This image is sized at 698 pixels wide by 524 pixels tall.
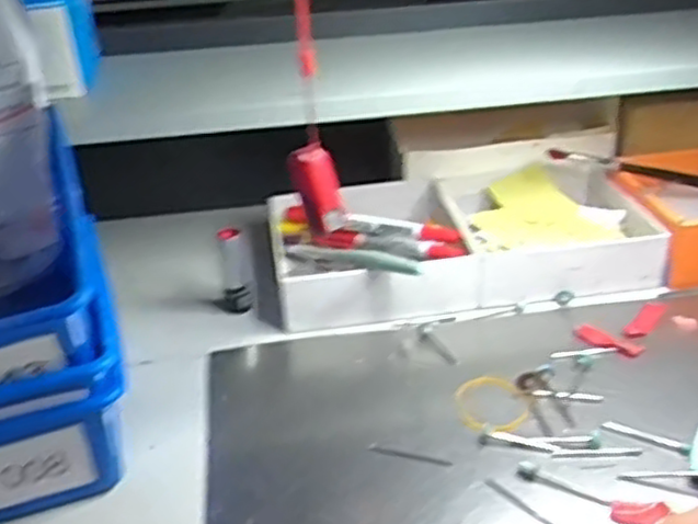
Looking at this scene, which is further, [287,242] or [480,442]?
[287,242]

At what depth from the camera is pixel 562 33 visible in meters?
0.666

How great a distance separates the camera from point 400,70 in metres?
0.698

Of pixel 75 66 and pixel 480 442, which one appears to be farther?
pixel 75 66

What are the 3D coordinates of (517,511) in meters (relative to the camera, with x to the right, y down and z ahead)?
(0.081, 0.119, 0.381)

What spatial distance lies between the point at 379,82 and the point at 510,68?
0.380 feet

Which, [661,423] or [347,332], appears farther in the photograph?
[347,332]

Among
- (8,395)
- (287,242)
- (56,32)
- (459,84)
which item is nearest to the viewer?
(8,395)

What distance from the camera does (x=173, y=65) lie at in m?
0.607

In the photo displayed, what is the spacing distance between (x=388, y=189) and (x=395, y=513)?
300 mm

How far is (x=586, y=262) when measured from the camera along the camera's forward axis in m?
0.530

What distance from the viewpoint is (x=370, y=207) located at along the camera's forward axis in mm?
631

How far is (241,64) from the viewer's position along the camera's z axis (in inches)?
22.81

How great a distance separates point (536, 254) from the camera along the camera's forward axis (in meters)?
0.523

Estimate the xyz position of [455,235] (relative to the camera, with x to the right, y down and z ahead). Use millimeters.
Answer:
(72, -18, 545)

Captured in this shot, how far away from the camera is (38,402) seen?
36.8 centimetres

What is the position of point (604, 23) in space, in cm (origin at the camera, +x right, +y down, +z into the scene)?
(21.2, -19.8, 66.1)

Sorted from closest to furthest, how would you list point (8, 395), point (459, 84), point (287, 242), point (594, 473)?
point (8, 395) < point (594, 473) < point (287, 242) < point (459, 84)

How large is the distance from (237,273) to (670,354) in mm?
282

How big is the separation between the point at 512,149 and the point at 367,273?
197 millimetres

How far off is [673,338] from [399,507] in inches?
8.68

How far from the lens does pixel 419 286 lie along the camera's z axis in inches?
20.38

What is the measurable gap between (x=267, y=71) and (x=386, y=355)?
0.699 ft
